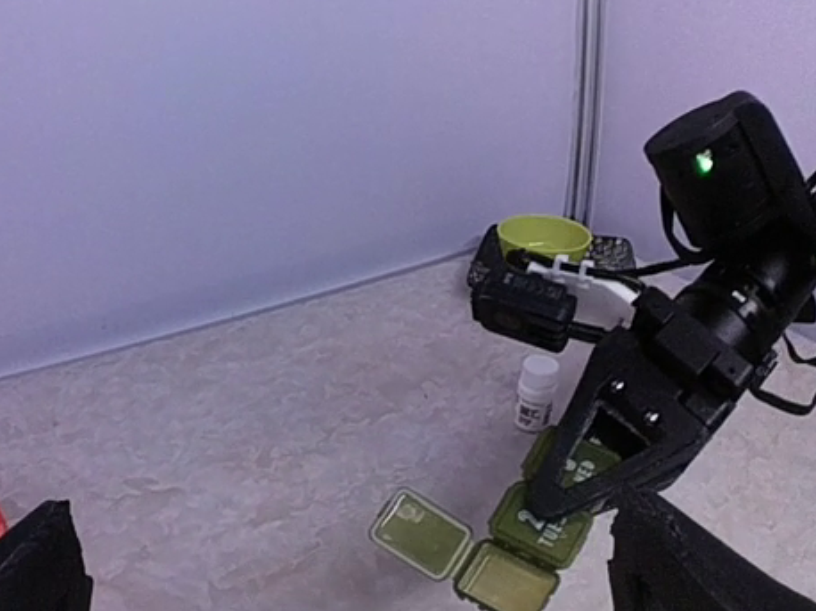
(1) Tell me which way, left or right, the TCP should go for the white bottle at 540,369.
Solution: Right.
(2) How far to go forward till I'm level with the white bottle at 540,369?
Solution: Around 307 millimeters.
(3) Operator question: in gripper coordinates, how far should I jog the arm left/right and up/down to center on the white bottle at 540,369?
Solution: Right: 158 millimeters, down: 218 millimeters.
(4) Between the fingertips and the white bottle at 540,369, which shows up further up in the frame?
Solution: The white bottle at 540,369.
